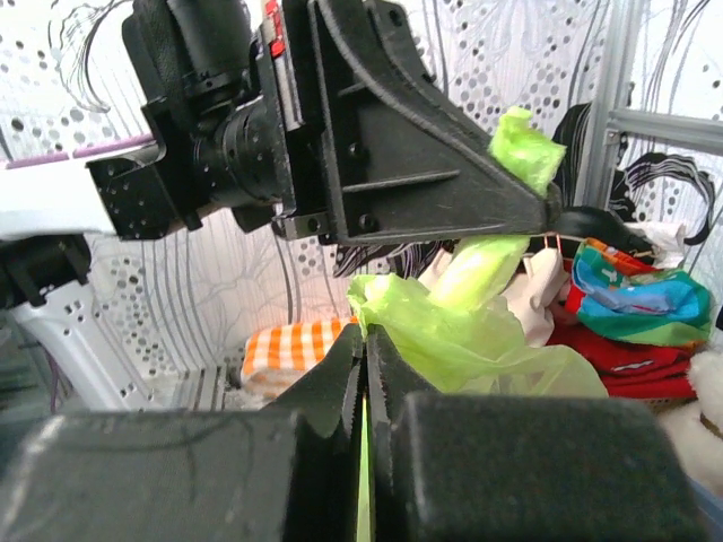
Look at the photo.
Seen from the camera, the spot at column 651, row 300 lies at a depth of 64.4 cm.
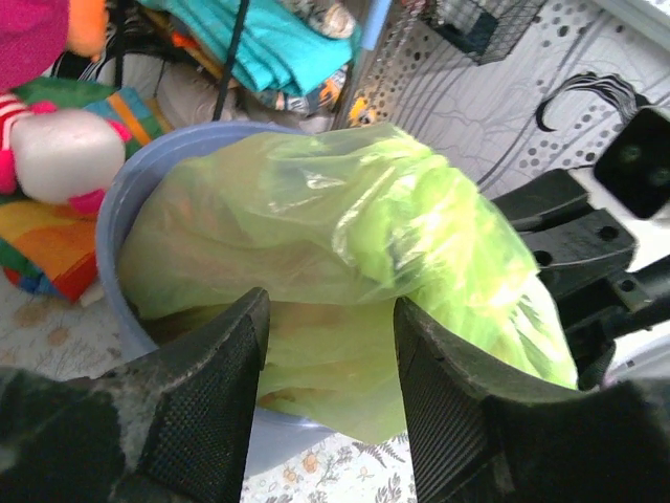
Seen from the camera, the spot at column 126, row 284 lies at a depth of 20.9 cm.
